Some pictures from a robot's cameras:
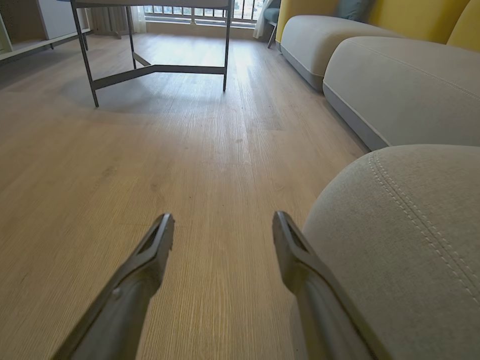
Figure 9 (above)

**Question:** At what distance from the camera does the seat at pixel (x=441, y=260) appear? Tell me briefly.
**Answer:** Somewhere near 178 millimetres.

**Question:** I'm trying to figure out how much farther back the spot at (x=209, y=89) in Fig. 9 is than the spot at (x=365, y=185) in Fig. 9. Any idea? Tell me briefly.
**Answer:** 1121 millimetres farther.

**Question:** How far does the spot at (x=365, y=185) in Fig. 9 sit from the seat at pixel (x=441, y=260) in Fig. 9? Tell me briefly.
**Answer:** I'd say 102 millimetres.

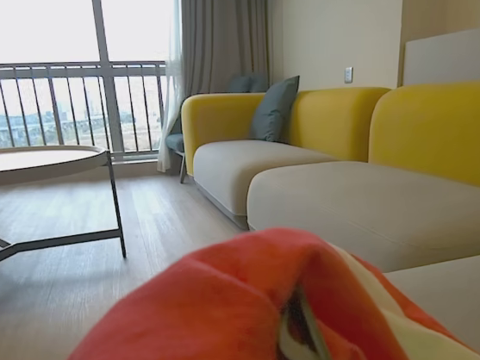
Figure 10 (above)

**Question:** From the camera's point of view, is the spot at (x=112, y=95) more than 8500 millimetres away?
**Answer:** No

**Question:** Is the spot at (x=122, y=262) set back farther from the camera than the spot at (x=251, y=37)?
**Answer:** No

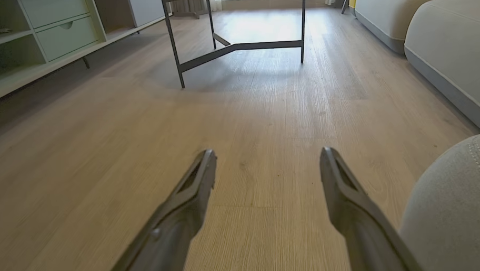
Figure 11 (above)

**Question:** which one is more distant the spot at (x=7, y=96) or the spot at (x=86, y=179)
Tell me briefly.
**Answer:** The spot at (x=7, y=96) is further away.

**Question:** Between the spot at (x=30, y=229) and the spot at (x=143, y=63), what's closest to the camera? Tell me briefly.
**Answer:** the spot at (x=30, y=229)

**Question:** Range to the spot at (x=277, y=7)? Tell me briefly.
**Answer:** 2883 millimetres.

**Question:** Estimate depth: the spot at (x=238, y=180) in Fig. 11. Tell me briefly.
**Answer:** Roughly 739 millimetres.

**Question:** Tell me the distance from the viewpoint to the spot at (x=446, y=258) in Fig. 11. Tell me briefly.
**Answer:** Looks like 256 millimetres.

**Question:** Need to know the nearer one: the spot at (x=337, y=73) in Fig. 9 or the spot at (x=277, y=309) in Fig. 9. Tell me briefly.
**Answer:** The spot at (x=277, y=309) in Fig. 9, I think.

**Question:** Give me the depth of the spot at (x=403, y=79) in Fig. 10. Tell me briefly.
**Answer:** 2001 millimetres.

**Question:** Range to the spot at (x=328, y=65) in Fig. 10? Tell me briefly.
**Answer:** The spot at (x=328, y=65) in Fig. 10 sits about 2653 millimetres away.

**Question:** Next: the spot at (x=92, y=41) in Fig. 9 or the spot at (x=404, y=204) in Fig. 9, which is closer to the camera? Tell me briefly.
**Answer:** The spot at (x=404, y=204) in Fig. 9, it seems.

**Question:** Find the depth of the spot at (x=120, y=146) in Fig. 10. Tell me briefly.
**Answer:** The depth is 3642 millimetres.

